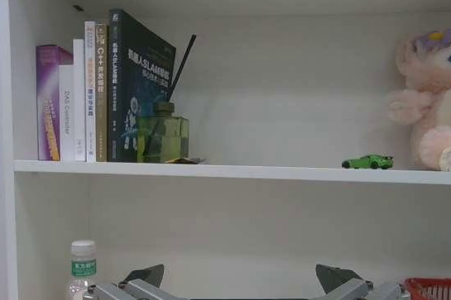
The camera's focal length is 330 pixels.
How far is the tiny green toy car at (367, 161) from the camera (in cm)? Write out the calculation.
Physical size ≈ 7.9 cm
Endpoints: (343, 161), (393, 161)
Size in the image = 393 − 343 = 50 px
Distance from the camera = focal length × physical size / size in the image = 330 × 7.9 / 50 = 52.1 cm
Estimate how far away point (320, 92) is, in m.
0.693
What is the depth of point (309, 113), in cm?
70.0
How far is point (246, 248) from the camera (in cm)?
74.3
